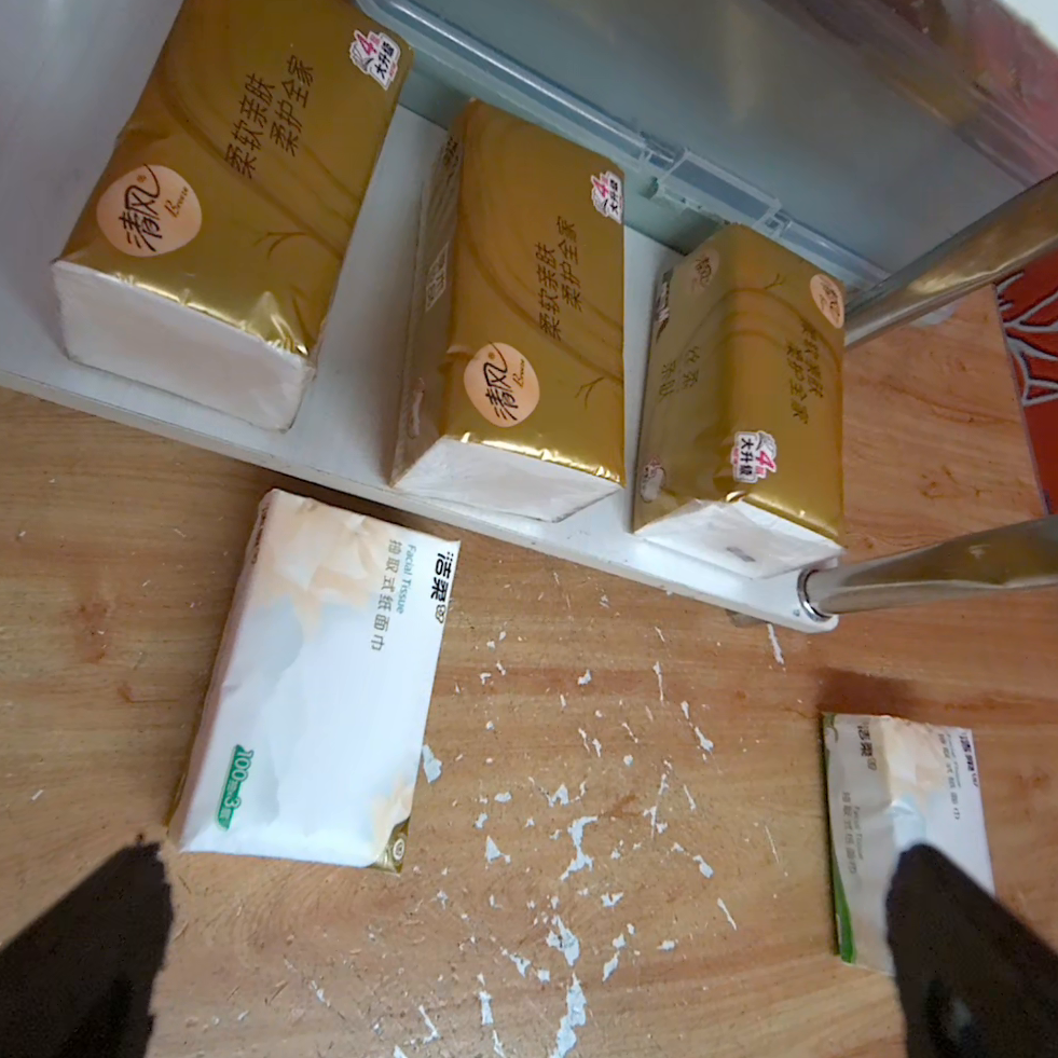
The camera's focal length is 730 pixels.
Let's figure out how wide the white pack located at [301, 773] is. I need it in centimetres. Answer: Maybe 8.9 centimetres.
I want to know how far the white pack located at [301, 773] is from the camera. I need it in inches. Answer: Approximately 11.2 inches.
